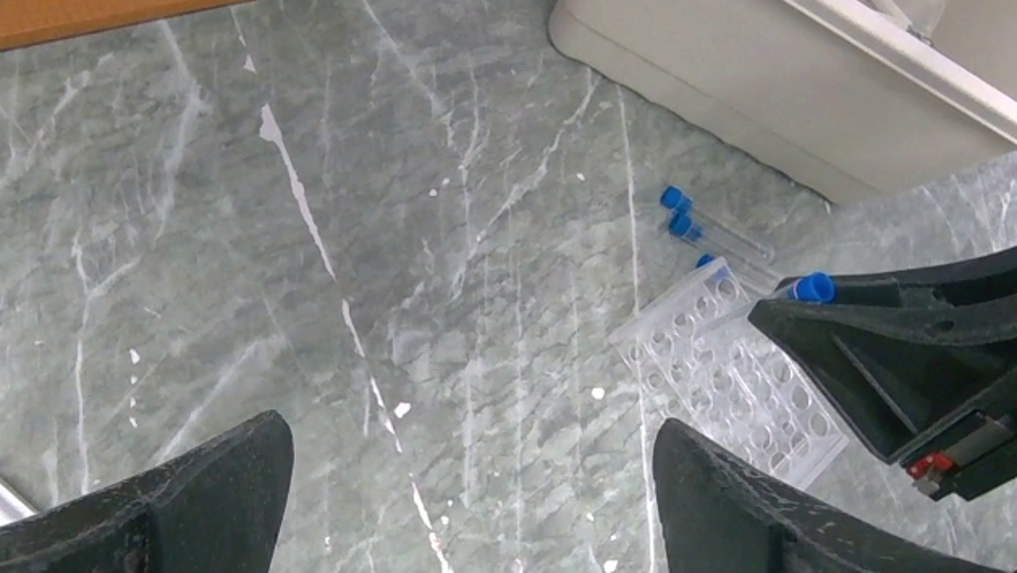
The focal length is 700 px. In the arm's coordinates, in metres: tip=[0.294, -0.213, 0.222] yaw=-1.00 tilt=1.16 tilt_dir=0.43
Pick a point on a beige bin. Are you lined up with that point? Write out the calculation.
Beige bin: pixel (726, 33)
Going straight down, the gripper lands at: (347, 481)
Offset right in the picture: about 0.165 m
Offset up in the picture: about 0.227 m
Picture right, in the arm's axes = (cos(yaw), sin(yaw)) = (cos(-1.00), sin(-1.00)) = (0.540, -0.841)
Picture up, in the arm's axes = (-sin(yaw), cos(yaw)) = (0.841, 0.540)
Move = offset right * picture right + offset up * picture up = 0.165 * (0.540, -0.841) + 0.227 * (0.841, 0.540) = (0.280, -0.016) m
Goal = tip + move = (0.294, -0.213) + (0.280, -0.016) = (0.574, -0.229) m
Length of the move = sqrt(0.280^2 + (-0.016)^2) = 0.280 m
Lined up (within 0.02 m)? 0.280 >= 0.02, so no
